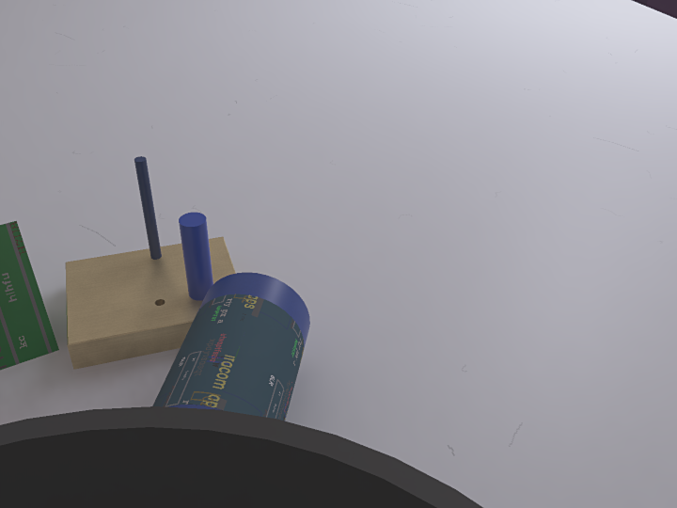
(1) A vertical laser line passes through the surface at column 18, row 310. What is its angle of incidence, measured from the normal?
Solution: About 61 deg
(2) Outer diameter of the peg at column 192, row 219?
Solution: About 0.012m
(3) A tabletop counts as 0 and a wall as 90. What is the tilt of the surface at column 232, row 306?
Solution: About 7 deg
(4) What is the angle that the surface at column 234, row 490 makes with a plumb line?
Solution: About 3 deg
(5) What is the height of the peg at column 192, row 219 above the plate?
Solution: About 0.042m
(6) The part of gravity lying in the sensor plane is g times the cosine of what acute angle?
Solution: About 36 deg
